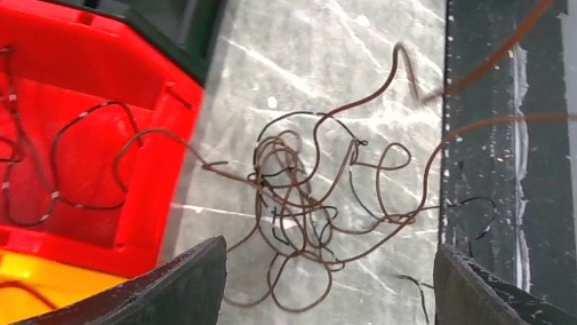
(1) If this photo were mirrored left to right, would the part of the yellow bin seen at column 63, row 285 end up on the left half?
Solution: no
(2) Were the yellow bin seen at column 63, row 285 exchanged with an item placed at the very middle of the picture, in which direction, left or right, would the item be carried?
Solution: left
(3) Would a gripper nudging the red tray seen at column 75, row 60 straight to the image's vertical midline push it right or left?
Solution: right
